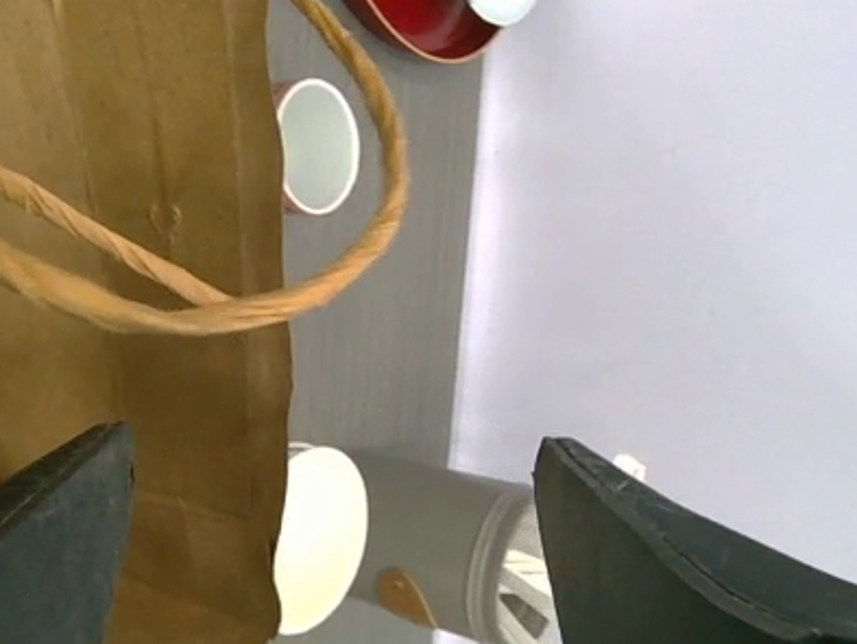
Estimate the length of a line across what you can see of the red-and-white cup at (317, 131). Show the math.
Physical size ~ 6.9 cm
Edges: (313, 80), (326, 215)
Size in the image = sqrt((326 - 313)**2 + (215 - 80)**2) = 136 px
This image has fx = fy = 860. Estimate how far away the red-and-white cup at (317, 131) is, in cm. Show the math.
Distance from the camera = focal length * physical size / size in the image = 860 * 6.9 / 136 = 43.6 cm
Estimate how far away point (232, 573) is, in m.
0.189
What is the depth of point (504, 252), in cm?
76.5
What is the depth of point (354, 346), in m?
0.626
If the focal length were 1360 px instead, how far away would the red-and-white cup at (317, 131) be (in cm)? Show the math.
Distance from the camera = focal length * physical size / size in the image = 1360 * 6.9 / 136 = 69.0 cm
